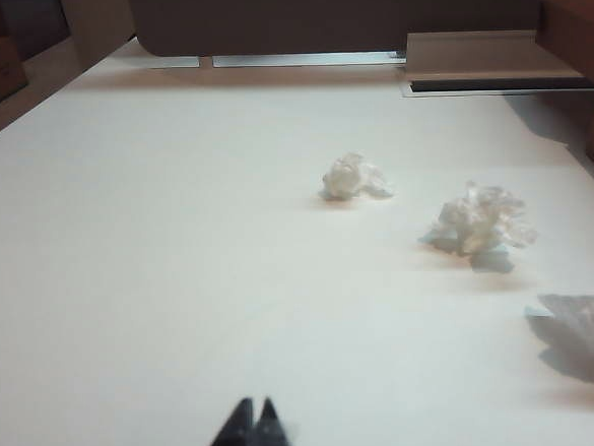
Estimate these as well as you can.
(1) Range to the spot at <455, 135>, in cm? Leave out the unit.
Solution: 51
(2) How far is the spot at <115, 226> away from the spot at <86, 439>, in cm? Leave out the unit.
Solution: 20
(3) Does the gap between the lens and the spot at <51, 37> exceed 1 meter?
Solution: yes
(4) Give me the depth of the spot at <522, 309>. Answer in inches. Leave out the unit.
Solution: 11
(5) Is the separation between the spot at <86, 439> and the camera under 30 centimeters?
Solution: yes
